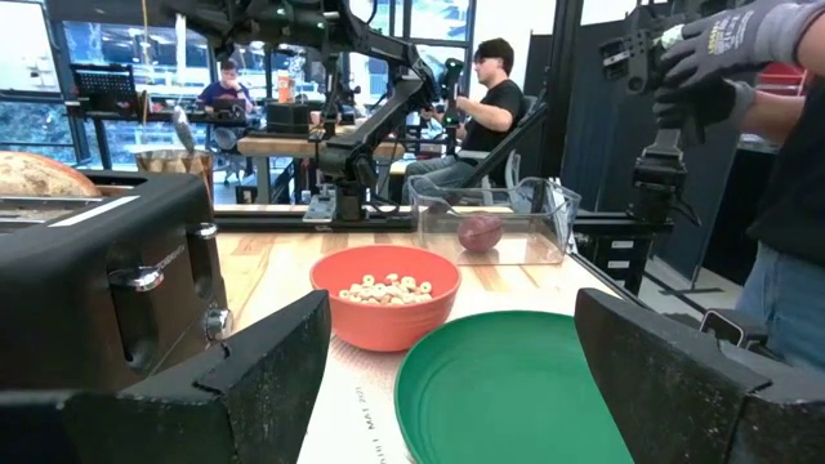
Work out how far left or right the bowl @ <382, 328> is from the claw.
Left: 4.1 cm
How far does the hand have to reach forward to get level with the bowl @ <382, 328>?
Roughly 22.4 cm
